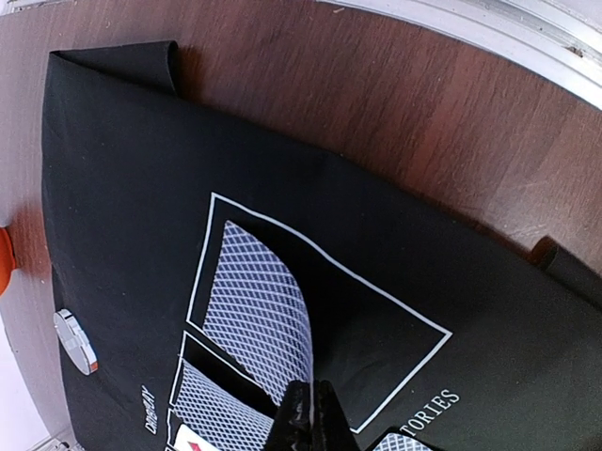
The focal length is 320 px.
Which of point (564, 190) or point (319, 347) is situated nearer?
point (564, 190)

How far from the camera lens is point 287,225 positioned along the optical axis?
0.104 m

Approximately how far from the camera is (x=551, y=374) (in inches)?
2.89

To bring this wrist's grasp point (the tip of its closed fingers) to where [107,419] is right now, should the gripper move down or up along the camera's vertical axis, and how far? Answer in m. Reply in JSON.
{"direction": "down", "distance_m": 0.144}

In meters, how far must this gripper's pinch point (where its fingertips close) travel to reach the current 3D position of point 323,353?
0.022

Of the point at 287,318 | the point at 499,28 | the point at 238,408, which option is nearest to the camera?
the point at 499,28

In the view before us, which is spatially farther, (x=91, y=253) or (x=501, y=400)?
(x=91, y=253)

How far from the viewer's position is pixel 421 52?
0.084 meters

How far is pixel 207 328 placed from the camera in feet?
0.440

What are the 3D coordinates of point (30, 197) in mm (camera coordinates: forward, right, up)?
(210, -244, 23)

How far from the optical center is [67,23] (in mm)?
148

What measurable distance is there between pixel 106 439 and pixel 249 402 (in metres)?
0.287

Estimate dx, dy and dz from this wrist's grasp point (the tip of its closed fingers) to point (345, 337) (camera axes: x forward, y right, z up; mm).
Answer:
(14, 12, 15)

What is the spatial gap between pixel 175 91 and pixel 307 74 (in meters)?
0.053

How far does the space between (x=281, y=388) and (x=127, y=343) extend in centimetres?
11.4

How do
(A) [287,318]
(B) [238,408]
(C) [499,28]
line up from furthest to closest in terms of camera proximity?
1. (B) [238,408]
2. (A) [287,318]
3. (C) [499,28]

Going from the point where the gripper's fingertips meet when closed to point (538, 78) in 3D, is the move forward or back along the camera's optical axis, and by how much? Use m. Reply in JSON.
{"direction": "back", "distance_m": 0.021}

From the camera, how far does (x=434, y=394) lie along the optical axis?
9.6 centimetres

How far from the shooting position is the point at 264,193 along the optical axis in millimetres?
102

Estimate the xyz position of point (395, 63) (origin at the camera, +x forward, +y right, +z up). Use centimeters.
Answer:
(8.7, 2.8, 4.9)

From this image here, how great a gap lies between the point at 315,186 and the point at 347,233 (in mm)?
17

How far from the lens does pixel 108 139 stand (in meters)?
0.121

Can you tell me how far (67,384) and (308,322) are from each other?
343 mm

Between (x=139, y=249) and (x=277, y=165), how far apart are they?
0.085m

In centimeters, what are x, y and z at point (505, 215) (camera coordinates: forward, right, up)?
(8.5, 6.1, 0.2)

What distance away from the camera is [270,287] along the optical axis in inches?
4.32

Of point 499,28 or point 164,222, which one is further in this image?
point 164,222
